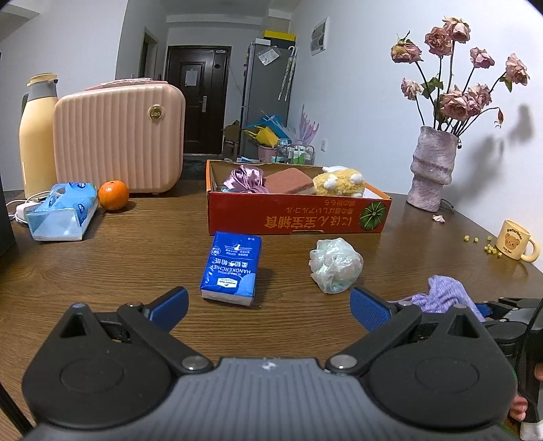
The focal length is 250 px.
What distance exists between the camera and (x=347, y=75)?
1.50 meters

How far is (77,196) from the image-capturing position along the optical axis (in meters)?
0.33

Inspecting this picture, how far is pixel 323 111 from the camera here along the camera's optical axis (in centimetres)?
192.2

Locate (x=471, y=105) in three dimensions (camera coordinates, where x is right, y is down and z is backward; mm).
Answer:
(499, -301, -426)

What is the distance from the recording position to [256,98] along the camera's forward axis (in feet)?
9.09

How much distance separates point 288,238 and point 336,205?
0.314ft

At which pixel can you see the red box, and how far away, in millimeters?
(295, 217), 402 millimeters

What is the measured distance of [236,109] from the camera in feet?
14.36

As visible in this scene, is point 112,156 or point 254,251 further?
point 112,156

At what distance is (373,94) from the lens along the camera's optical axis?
123.9 centimetres

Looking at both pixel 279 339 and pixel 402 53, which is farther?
pixel 402 53

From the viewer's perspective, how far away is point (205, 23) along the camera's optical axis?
11.059 feet

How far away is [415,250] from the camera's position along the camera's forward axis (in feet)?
1.36

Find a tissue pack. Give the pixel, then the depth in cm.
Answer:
[232,268], 25.7 cm

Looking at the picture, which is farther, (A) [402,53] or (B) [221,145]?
(B) [221,145]

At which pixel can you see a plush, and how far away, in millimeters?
(339, 181), 419 millimeters

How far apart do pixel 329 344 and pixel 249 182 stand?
0.962ft

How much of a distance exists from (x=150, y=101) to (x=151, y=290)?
0.36 m

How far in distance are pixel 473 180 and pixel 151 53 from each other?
4.33 metres

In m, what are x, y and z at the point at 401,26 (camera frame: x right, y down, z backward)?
(0.676, -1.024, -0.861)
